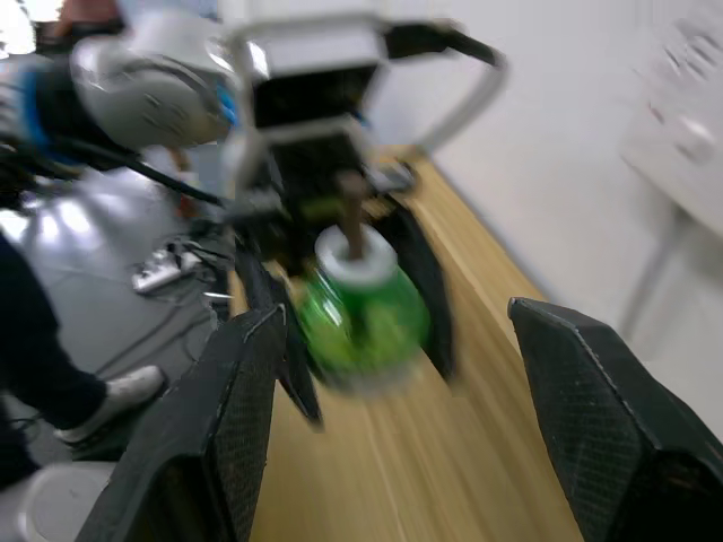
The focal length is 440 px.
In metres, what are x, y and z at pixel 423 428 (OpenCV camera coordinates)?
(0.045, 0.122, 0.335)

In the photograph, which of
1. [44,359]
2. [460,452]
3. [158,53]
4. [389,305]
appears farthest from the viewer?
[44,359]

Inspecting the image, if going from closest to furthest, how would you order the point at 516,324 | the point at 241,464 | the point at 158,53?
the point at 241,464, the point at 516,324, the point at 158,53

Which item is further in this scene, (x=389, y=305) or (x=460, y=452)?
(x=460, y=452)

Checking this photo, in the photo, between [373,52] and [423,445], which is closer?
[373,52]

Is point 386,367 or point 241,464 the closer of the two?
point 241,464

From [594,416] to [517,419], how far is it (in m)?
0.29

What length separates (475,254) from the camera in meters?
0.47

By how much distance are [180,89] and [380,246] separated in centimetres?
16.2

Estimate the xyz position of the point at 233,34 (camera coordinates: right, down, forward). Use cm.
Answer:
(-3.7, -6.7, 12.5)

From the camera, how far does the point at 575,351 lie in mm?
75

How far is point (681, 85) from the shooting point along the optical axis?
22.4 centimetres

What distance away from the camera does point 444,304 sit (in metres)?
0.16

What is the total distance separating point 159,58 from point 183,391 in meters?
0.22

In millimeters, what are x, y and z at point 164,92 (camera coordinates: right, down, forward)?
(-107, -95, 237)

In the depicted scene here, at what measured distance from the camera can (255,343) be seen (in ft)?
0.27

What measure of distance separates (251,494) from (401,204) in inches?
4.99

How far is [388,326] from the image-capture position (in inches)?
5.44

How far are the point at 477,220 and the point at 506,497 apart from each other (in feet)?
0.99

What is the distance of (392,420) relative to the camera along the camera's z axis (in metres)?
0.34

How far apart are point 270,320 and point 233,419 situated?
0.095 ft

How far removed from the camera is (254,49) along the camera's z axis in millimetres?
122

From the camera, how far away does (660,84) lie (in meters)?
0.24
